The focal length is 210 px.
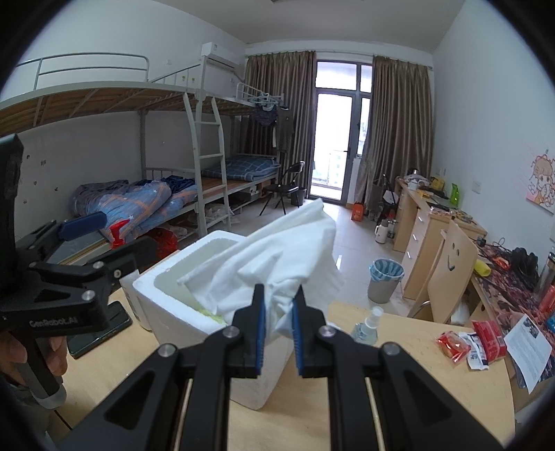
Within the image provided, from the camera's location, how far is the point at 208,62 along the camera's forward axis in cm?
234.7

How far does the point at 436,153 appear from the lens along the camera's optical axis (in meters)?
2.303

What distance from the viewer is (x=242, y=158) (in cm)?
333.3

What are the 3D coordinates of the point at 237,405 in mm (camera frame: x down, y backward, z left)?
(234, -221, 55)

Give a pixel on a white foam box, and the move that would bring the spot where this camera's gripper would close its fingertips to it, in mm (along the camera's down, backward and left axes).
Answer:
(173, 312), offset (35, -44, 98)

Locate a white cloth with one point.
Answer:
[284,250]

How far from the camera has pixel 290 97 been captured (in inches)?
119.62

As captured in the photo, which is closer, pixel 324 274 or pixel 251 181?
pixel 324 274

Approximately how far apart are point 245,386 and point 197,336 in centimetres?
7.7

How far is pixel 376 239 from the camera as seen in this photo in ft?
7.879

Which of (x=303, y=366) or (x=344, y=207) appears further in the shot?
(x=344, y=207)

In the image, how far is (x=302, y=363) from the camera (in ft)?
0.216

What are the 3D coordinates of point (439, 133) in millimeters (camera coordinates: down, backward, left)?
(-1492, -2134, -2332)

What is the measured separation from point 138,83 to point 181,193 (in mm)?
996

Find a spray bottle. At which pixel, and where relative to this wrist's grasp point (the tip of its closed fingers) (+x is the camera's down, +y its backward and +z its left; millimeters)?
(368, 323), offset (79, -118, -118)

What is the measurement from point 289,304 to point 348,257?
207.5 cm

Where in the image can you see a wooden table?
(442, 385)

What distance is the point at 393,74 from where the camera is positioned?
2210mm

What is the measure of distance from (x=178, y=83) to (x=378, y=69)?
299.3 centimetres

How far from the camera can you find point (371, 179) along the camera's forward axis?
2996mm

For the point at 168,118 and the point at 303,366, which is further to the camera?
the point at 168,118

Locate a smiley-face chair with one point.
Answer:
(451, 267)

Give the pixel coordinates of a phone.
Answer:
(101, 333)
